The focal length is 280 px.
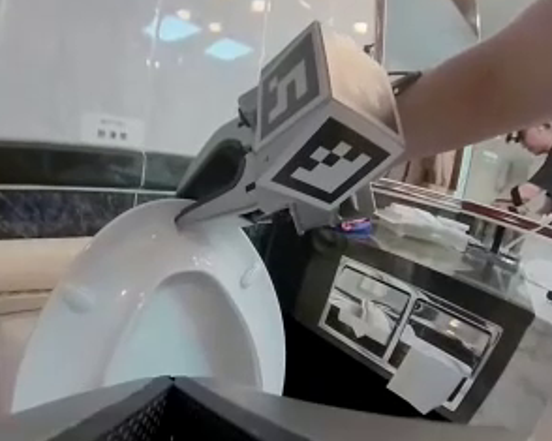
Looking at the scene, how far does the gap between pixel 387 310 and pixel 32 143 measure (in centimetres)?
64.6

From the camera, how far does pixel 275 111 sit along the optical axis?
0.568ft

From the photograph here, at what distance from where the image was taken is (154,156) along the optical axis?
432 mm

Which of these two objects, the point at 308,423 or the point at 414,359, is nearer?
the point at 308,423

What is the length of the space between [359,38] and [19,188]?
938 mm

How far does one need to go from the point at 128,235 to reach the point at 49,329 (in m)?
0.116

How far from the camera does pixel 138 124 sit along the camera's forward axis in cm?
39.8

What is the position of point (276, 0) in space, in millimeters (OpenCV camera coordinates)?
(34, -465, 547)

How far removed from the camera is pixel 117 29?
13.10 inches

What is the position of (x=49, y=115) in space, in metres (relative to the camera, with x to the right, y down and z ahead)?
(-0.296, -0.155, 0.293)

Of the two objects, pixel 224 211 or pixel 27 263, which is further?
pixel 27 263

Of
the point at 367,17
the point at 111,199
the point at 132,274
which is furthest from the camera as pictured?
the point at 367,17

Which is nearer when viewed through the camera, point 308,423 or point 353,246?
point 308,423

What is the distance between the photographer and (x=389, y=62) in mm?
913

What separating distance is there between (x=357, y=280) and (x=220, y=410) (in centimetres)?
53.3

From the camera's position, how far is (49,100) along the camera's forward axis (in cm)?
28.8

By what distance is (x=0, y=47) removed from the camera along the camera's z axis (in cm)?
21.9

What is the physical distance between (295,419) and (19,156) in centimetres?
42.5

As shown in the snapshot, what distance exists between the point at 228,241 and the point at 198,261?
0.161 ft

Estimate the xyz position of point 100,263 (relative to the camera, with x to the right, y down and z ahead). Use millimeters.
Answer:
(-155, 39, 219)

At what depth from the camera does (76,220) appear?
357mm

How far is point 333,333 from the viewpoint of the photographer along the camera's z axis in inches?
23.73

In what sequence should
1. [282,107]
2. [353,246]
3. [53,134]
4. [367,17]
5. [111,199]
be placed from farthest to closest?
1. [367,17]
2. [353,246]
3. [111,199]
4. [53,134]
5. [282,107]
